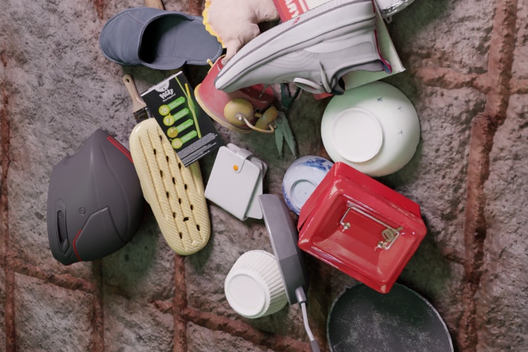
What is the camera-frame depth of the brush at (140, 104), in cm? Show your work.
Opposite edges: (124, 74), (138, 128)
True span parallel to the image plane ≈ 10.6 cm
Span in the image = √((138 - 124)² + (128 - 74)²) = 56 px
Focal length ≈ 660 px
Distance = focal length × true span / span in the image = 660 × 10.6 / 56 = 124.9 cm
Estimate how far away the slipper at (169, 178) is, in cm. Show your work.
Opposite edges: (151, 118), (194, 253)
True span parallel to the image plane ≈ 25.7 cm
Span in the image = √((194 - 151)² + (253 - 118)²) = 142 px
Distance = focal length × true span / span in the image = 660 × 25.7 / 142 = 119.5 cm
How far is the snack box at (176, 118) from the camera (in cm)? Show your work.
Opposite edges: (160, 82), (204, 156)
True span parallel to the image plane ≈ 14.9 cm
Span in the image = √((204 - 160)² + (156 - 82)²) = 86 px
Distance = focal length × true span / span in the image = 660 × 14.9 / 86 = 114.3 cm
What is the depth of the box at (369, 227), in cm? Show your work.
Opposite edges: (308, 198), (413, 255)
True span parallel to the image plane ≈ 17.8 cm
Span in the image = √((413 - 308)² + (255 - 198)²) = 119 px
Distance = focal length × true span / span in the image = 660 × 17.8 / 119 = 98.7 cm
